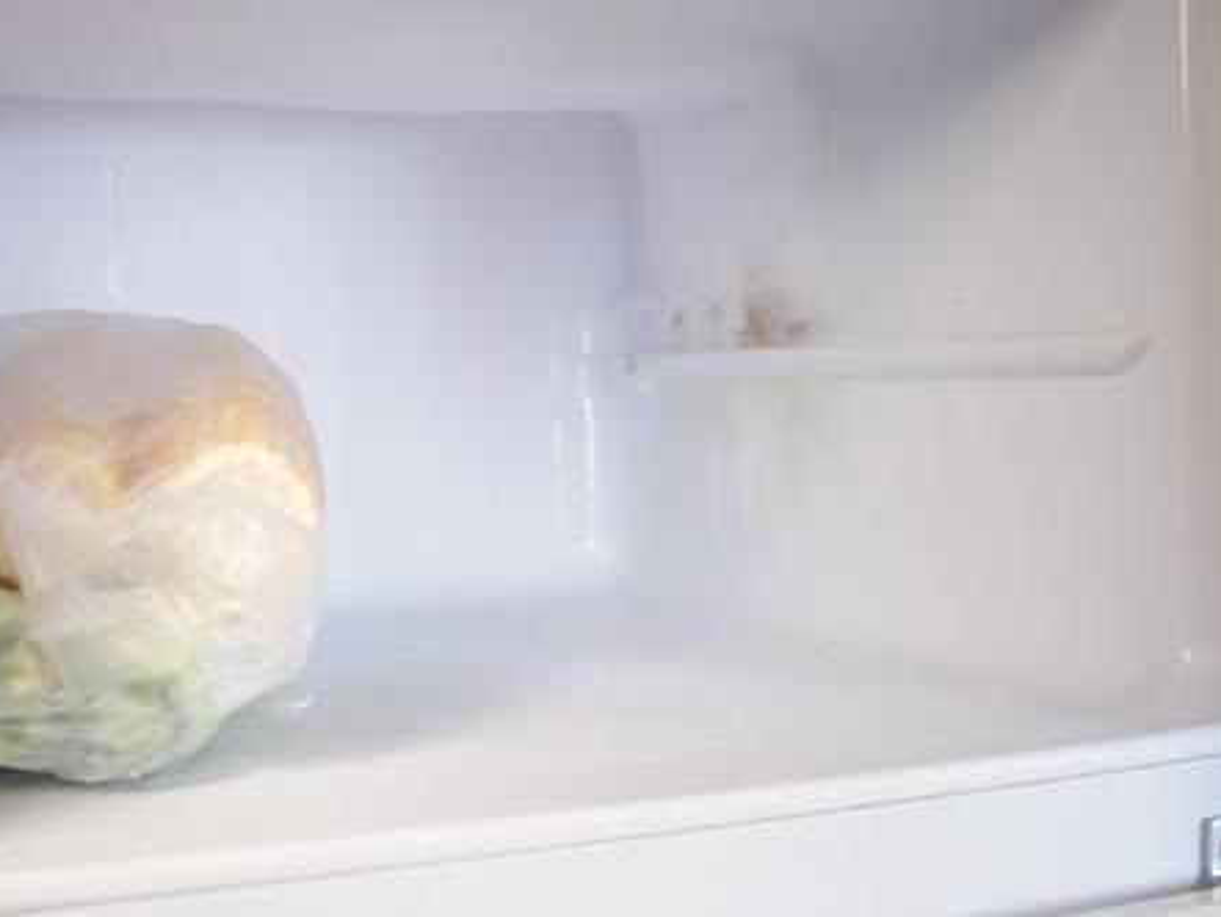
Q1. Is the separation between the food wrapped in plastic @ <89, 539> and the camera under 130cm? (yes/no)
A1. Yes

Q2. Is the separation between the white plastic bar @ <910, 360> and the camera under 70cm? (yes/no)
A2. No

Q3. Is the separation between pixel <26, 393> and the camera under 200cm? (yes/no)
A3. Yes

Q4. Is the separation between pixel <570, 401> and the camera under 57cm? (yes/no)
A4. No

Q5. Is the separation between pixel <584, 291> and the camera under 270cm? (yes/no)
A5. Yes

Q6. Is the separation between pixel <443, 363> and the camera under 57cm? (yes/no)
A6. No

